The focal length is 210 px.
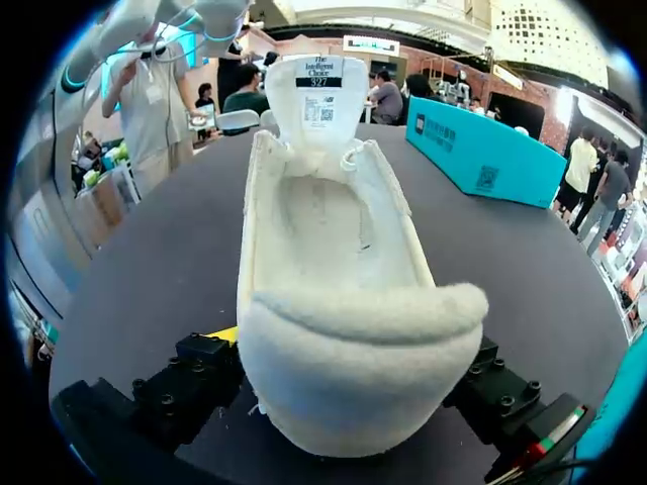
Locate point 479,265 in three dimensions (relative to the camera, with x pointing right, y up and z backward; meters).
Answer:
(0.153, -0.018, -0.193)

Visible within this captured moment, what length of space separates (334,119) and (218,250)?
17.0cm

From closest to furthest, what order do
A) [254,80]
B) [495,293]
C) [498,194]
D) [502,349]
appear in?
1. [502,349]
2. [495,293]
3. [498,194]
4. [254,80]

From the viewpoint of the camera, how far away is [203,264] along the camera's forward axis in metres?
0.19

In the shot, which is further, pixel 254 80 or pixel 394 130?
pixel 254 80

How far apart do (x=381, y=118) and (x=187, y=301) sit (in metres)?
2.66

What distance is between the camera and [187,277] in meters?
0.17

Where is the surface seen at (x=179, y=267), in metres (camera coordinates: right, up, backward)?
(-0.169, -0.020, -0.181)

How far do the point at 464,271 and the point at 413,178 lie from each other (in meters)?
0.21

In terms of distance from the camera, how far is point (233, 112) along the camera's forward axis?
125.1 centimetres

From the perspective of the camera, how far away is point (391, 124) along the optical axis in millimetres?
2226

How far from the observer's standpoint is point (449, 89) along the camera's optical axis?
3.07 metres

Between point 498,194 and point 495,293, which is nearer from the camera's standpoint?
point 495,293

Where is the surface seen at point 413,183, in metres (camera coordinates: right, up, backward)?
(0.126, 0.107, -0.324)

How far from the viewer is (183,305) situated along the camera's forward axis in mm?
149

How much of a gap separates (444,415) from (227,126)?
1919 mm

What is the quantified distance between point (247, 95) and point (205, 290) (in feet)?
5.87

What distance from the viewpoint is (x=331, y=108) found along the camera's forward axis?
130 millimetres

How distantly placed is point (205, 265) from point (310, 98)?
180 mm

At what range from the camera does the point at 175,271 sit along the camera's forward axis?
17.6 centimetres

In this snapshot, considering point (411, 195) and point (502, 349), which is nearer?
point (502, 349)

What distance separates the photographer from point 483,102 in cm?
387.1

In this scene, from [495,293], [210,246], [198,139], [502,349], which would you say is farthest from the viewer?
[198,139]
